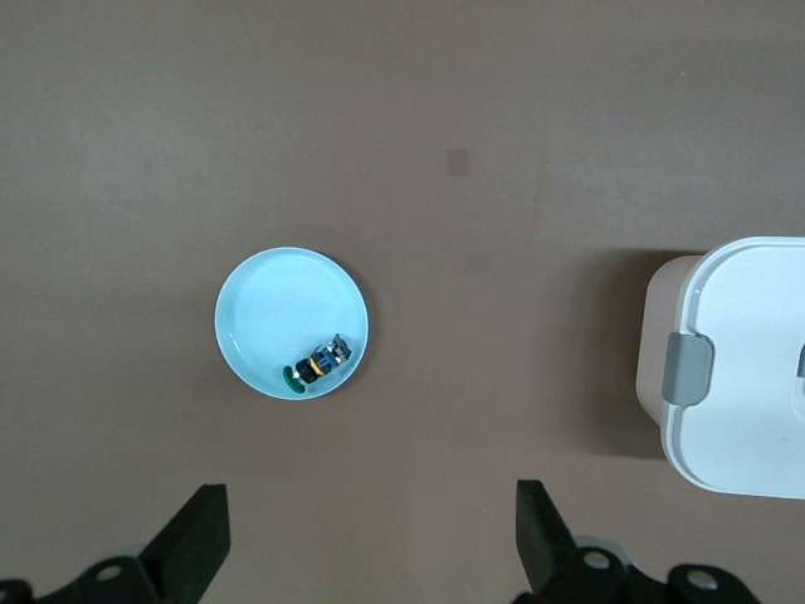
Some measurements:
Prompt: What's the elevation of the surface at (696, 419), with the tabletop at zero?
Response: 15.4 centimetres

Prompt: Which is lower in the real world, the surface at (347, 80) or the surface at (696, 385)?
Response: the surface at (347, 80)

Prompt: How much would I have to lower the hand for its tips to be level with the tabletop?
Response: 43.6 centimetres

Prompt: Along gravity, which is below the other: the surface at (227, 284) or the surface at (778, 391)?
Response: the surface at (227, 284)

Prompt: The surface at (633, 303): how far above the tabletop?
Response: 0.0 centimetres

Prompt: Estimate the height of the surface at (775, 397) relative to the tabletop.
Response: 15.5 centimetres

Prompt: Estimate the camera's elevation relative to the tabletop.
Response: 58.8 centimetres

